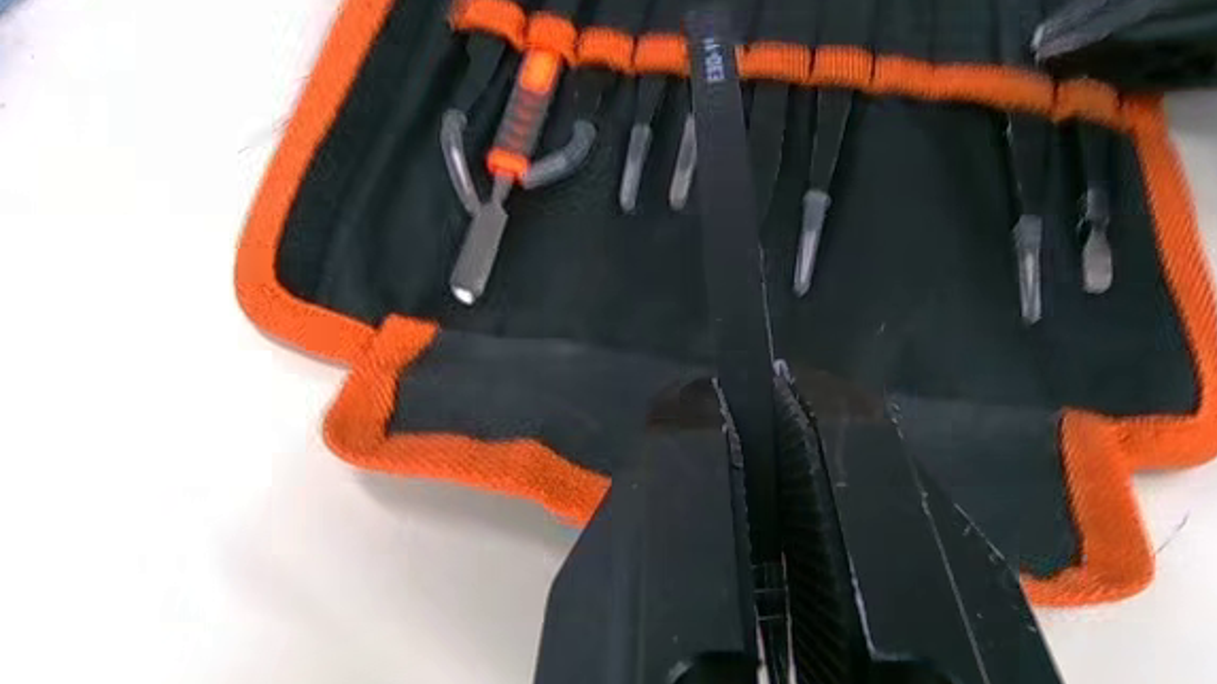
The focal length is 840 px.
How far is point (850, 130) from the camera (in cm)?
21.4
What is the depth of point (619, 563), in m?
0.064
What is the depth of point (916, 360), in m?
0.185
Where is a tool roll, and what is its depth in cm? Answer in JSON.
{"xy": [984, 258], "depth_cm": 19.7}
